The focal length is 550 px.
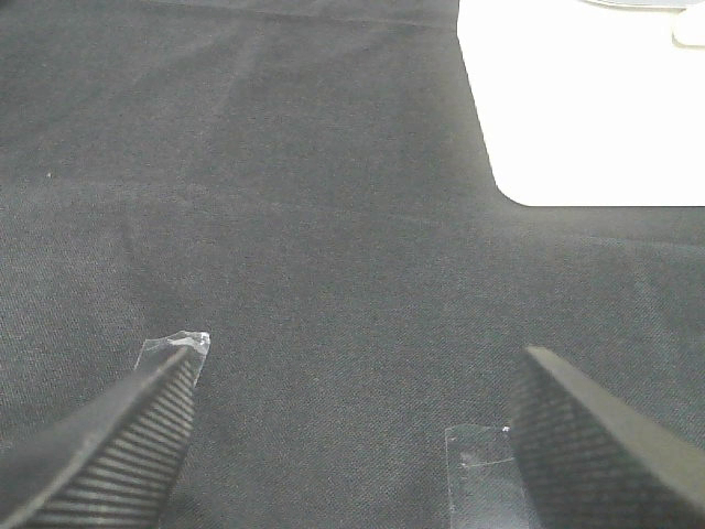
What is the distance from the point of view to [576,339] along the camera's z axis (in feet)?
1.307

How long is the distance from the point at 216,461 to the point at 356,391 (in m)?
0.097

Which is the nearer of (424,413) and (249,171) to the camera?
(424,413)

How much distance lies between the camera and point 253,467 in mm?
337

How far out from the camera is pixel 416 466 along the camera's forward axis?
33.9 cm

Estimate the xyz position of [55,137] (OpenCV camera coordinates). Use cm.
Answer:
(-27.6, -10.1, 51.8)

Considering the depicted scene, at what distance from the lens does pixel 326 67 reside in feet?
2.000

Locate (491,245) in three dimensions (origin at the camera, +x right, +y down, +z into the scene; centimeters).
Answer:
(11.4, 0.0, 45.4)

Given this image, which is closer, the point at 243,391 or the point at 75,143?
the point at 243,391

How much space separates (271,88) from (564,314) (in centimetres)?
36.6

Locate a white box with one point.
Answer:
(584, 99)

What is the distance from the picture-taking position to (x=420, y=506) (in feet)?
1.067

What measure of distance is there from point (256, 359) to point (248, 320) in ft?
0.107

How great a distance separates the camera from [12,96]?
555 millimetres

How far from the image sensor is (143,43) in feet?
2.041

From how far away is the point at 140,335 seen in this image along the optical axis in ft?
1.277

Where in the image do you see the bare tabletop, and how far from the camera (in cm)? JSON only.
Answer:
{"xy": [277, 165], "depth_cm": 50.6}

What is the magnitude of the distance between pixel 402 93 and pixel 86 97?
321 mm
